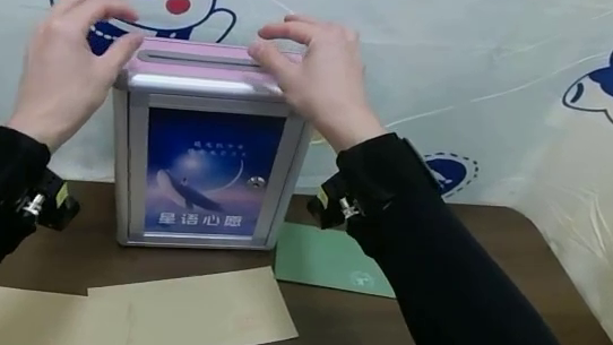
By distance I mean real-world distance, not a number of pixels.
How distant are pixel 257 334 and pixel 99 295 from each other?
7.27 inches

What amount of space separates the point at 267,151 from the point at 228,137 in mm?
47

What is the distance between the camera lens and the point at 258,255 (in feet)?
2.222

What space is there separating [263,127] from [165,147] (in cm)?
10.2

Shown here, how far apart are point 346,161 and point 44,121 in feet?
0.741

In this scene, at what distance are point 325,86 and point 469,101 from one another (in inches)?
13.28

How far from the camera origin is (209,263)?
65.4cm

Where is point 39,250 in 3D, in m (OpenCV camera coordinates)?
(-0.327, 0.107, 0.612)

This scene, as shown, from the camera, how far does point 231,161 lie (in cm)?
56.0

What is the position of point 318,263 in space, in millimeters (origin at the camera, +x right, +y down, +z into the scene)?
(15, 132, 691)

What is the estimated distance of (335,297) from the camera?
64.9 cm

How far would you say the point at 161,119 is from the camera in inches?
19.84

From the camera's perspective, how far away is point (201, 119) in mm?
515

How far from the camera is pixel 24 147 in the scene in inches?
13.47

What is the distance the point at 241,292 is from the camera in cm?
62.6

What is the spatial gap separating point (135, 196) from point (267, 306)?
21.1 centimetres

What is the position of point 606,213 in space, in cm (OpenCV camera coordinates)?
(38.8, 6.0, 74.5)

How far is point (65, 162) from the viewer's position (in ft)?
2.301

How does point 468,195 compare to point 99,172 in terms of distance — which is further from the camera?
point 468,195
